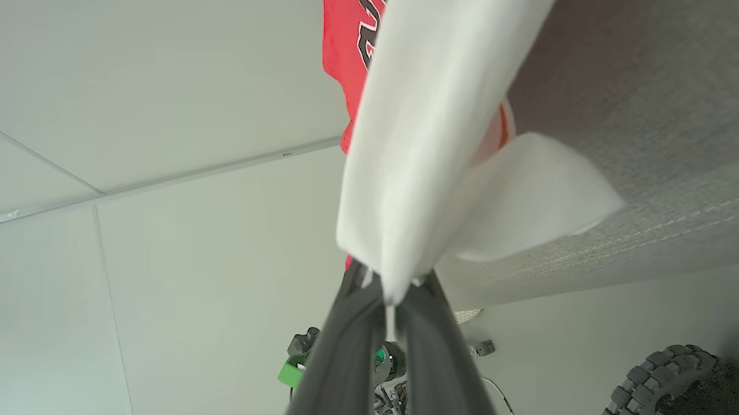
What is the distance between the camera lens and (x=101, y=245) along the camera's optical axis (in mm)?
1339

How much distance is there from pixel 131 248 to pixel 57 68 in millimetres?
692

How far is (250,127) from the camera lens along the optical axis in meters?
1.273

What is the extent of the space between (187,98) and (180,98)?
0.059ft

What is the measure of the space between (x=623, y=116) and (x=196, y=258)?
1.423m

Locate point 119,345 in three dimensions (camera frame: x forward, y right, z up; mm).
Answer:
(1292, -832, -459)

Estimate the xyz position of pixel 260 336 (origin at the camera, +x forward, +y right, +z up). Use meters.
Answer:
(1.345, -0.374, -0.445)

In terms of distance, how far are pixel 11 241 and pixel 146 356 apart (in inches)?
24.18

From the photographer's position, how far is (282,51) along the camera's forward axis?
1.020m

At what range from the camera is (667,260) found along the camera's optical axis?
186mm

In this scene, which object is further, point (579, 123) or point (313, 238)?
point (313, 238)

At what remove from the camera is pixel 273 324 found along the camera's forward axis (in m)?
1.355

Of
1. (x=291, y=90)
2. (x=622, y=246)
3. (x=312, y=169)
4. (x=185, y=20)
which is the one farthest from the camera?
(x=312, y=169)

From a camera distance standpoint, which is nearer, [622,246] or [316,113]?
[622,246]

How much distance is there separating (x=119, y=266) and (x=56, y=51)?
0.781 meters

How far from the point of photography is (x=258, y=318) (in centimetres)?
135.4

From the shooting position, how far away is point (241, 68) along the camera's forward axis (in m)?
1.022

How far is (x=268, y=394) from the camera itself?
4.324ft

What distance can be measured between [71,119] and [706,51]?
1243mm

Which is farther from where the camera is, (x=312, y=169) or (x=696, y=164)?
(x=312, y=169)

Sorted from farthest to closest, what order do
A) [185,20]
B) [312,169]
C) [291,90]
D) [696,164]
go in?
[312,169]
[291,90]
[185,20]
[696,164]

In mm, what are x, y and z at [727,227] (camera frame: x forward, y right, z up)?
(143, 138, -8)

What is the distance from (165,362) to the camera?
4.260 feet
